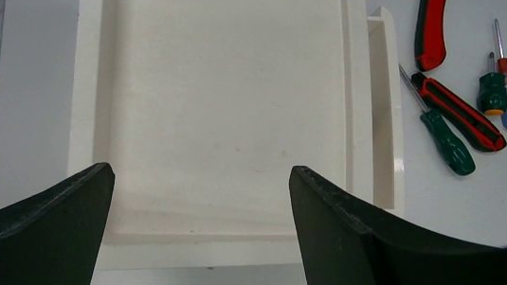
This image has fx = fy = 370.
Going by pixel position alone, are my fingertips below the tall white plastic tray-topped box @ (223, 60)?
yes
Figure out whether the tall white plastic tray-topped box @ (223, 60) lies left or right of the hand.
right
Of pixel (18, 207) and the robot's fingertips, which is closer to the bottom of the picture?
pixel (18, 207)
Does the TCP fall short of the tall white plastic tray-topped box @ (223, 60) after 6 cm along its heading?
yes
